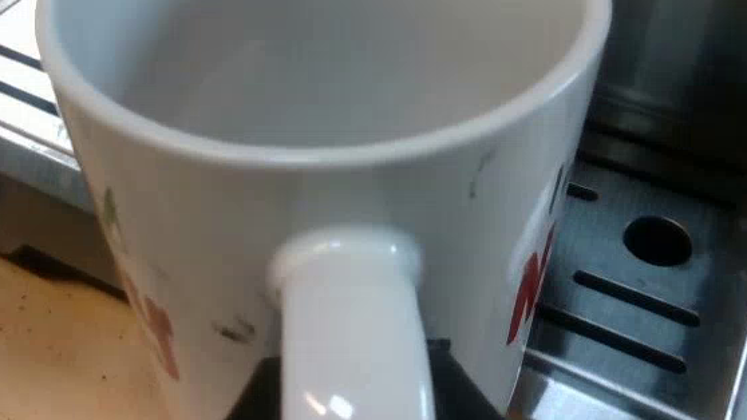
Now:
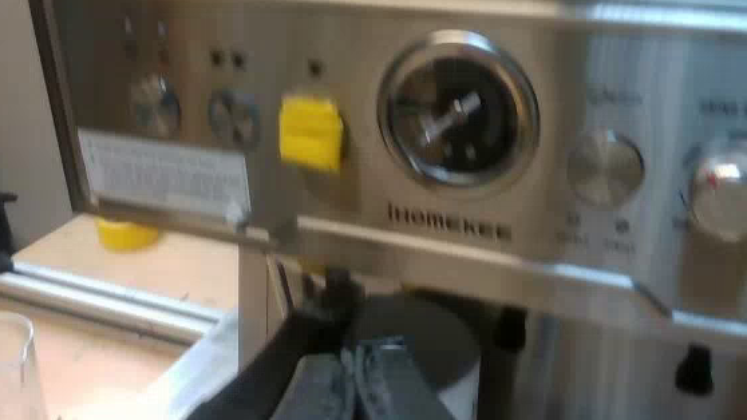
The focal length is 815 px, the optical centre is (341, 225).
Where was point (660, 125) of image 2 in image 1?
out of view
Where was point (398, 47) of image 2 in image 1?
out of view
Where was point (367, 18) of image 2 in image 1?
out of view
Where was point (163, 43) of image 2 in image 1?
out of view
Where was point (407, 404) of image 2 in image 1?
on the gripper
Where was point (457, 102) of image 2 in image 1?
out of view
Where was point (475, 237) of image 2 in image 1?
out of view
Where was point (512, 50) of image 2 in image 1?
out of view
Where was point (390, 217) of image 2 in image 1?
out of view
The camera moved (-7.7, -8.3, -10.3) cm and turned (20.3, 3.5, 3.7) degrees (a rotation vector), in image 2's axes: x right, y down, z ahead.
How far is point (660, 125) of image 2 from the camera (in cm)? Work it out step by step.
Match in image 1: out of view, so can't triangulate
Depth ≈ 21.3 cm
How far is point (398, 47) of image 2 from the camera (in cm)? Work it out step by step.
Match in image 1: out of view, so can't triangulate
Depth ≈ 23.4 cm
